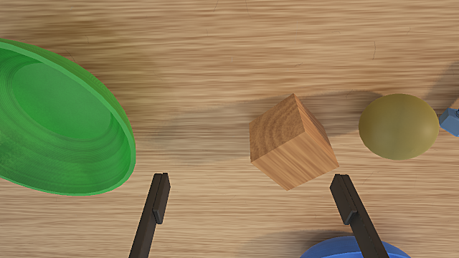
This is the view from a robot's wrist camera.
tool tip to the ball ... 3in
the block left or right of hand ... right
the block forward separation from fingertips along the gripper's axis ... 1in
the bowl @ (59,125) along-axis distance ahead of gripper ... 3in
